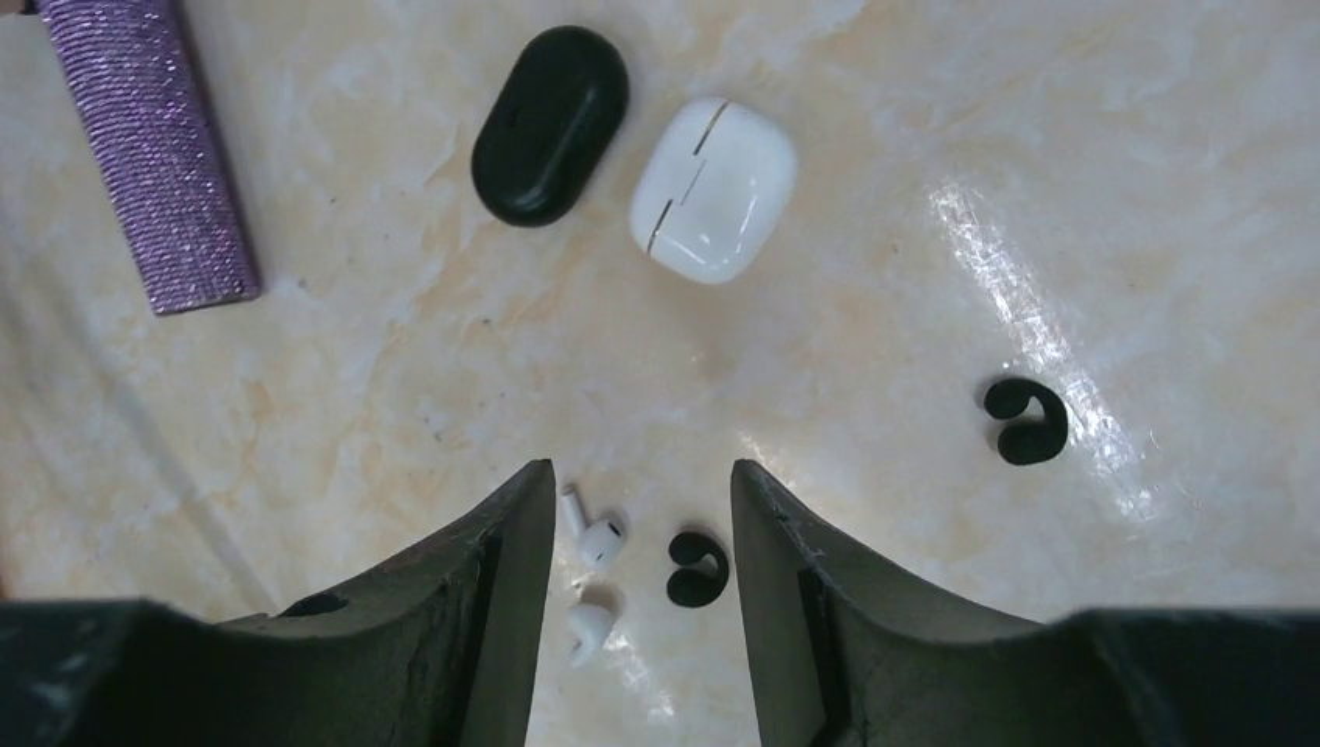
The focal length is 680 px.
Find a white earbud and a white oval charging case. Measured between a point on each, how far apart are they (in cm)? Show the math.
White earbud: pixel (598, 537), depth ≈ 25.2 cm
White oval charging case: pixel (712, 193), depth ≈ 20.2 cm
Gap across the image ≈ 12.1 cm
Depth gap = 25.2 - 20.2 = 5.0 cm
Total distance = √(gap across the image² + depth gap²) = √(12.1² + 5.0²) = 13.1 cm
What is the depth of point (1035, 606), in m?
0.223
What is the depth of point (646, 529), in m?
0.253
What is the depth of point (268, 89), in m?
0.261
